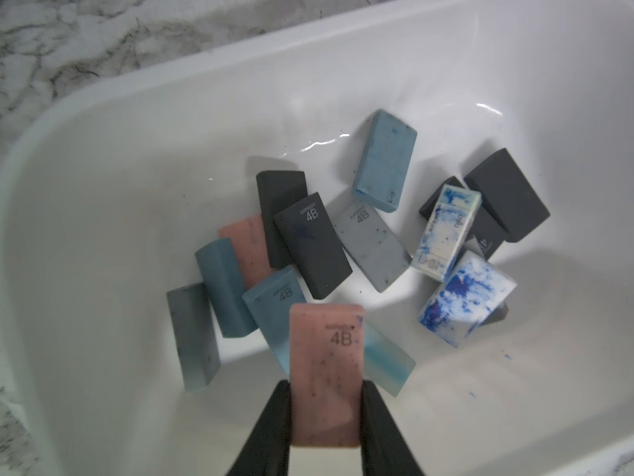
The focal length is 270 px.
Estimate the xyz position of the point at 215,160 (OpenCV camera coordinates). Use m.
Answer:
(-0.047, -0.034, 0.125)

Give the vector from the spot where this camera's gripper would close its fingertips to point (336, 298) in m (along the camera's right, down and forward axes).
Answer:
(0.009, -0.021, 0.049)

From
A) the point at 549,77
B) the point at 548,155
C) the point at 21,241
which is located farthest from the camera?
the point at 548,155

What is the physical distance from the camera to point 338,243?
128mm

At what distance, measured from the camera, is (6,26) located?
137mm

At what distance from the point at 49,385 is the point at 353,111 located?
0.481ft

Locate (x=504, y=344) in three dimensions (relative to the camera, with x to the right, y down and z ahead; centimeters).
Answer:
(10.9, 5.8, 15.3)

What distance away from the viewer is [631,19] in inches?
3.55

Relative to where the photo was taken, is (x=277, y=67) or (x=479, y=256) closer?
(x=277, y=67)

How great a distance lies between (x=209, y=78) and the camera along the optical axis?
8.6 centimetres

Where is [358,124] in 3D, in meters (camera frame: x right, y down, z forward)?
(0.021, -0.055, 0.138)

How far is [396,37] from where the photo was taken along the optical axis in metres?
0.096

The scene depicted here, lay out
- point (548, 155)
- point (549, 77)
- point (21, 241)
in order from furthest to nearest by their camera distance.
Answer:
1. point (548, 155)
2. point (549, 77)
3. point (21, 241)

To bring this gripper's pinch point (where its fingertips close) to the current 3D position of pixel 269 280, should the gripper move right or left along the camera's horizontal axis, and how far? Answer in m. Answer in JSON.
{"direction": "left", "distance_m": 0.024}

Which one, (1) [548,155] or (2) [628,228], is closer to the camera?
(2) [628,228]

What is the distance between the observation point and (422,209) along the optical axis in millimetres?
143

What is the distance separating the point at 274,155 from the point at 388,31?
70 millimetres

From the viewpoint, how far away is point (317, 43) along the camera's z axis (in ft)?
0.289

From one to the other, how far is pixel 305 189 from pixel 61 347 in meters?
0.105

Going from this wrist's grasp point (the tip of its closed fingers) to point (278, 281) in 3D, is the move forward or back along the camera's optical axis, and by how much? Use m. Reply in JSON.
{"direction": "forward", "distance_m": 0.029}

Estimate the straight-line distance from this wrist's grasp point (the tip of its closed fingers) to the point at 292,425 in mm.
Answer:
15

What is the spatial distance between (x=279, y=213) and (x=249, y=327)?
51mm

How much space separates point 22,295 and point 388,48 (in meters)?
0.142

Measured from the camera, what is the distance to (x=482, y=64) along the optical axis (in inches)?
4.94

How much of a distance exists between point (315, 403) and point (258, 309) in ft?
0.165

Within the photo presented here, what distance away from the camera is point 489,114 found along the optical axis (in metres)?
0.144

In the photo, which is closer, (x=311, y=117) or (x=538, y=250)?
(x=311, y=117)
